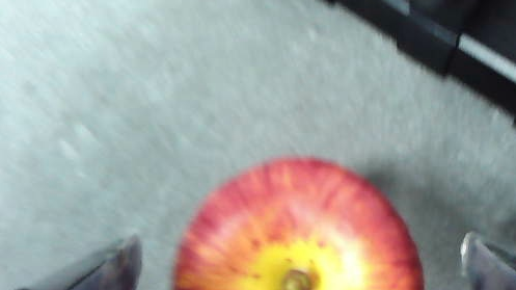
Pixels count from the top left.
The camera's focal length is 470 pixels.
<question>gap between jaw tips and the apple near (299, 271)?</question>
<answer>21 mm</answer>
